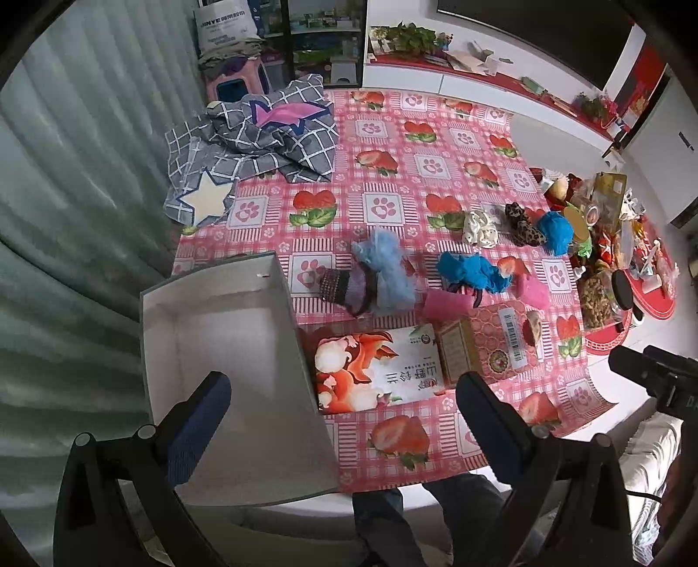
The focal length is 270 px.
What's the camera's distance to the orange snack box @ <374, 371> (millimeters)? About 298 mm
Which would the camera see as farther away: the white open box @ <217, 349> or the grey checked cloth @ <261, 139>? The grey checked cloth
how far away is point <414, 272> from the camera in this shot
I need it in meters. About 0.415 m
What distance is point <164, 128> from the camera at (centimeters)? About 78.4 cm
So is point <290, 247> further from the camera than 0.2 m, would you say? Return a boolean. True
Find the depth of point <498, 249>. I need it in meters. About 0.437 m
